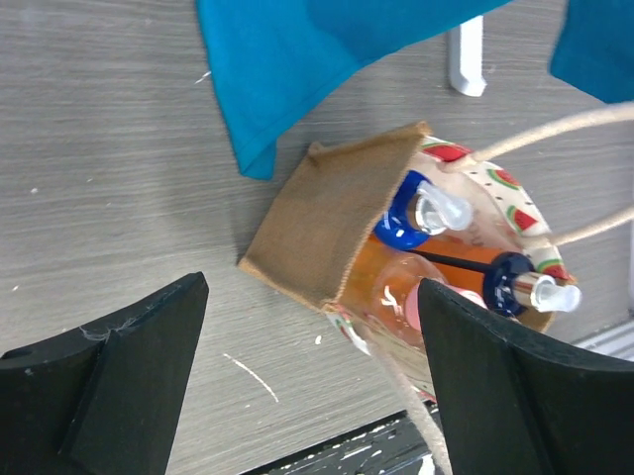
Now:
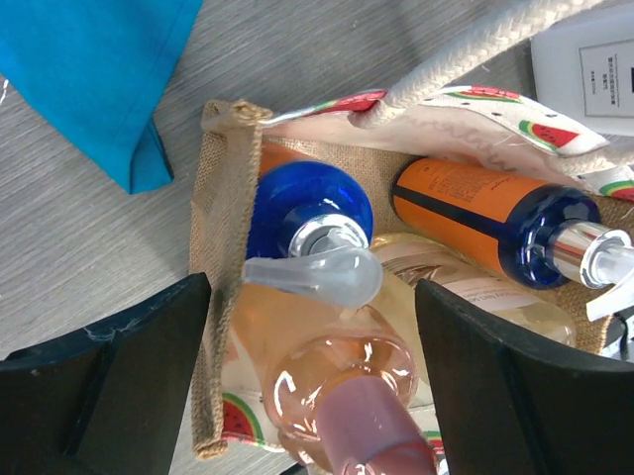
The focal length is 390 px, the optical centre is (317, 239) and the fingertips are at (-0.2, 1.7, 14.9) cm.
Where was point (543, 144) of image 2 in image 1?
[514, 227]
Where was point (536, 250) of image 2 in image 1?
[504, 285]
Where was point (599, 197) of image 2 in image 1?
[537, 269]
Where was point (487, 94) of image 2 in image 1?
[505, 178]
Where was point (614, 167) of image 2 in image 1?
[550, 247]
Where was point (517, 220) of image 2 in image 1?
[496, 264]
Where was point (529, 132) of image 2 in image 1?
[511, 215]
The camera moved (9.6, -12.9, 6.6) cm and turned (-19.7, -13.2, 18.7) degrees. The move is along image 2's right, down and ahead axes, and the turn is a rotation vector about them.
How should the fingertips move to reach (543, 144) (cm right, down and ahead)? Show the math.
Same point in image 1: (514, 227)
Lens distortion: small
Without the rotation = (514, 227) rotated by (19.7, 13.2, -18.7) degrees = (632, -30)
Shift in y = -30 - 144 = -174 px
Pixels from centre = -30 - 239 = -269 px
Depth = (focal length · move down - pixels from centre · move ahead) / shift = (390 · (-12.9) - (-269) · 6.6) / (-174) = (-5031 - (-1775.4)) / (-174) = -3255.6 / (-174) = 18.7 cm
Right of the camera ≈ 11.0 cm
Down from the camera ≈ -4.6 cm
Offset = (right, down, depth) - fingertips = (11.0, -4.6, 18.7) - (-0.2, 1.7, 14.9) = (11.2, -6.3, 3.8) cm
Would closing now pinch that exact spot? no
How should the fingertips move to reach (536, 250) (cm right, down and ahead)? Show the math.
Same point in image 1: (504, 285)
Lens distortion: small
Without the rotation = (504, 285) rotated by (19.7, 13.2, -18.7) degrees = (626, 53)
Shift in y = 53 - 250 = -197 px
Pixels from centre = 53 - 239 = -186 px
Depth = (focal length · move down - pixels from centre · move ahead) / shift = (390 · (-12.9) - (-186) · 6.6) / (-197) = (-5031 - (-1227.6)) / (-197) = -3803.4 / (-197) = 19.3 cm
Right of the camera ≈ 11.0 cm
Down from the camera ≈ 0.6 cm
Offset = (right, down, depth) - fingertips = (11.0, 0.6, 19.3) - (-0.2, 1.7, 14.9) = (11.2, -1.1, 4.4) cm
Would closing now pinch that exact spot? no
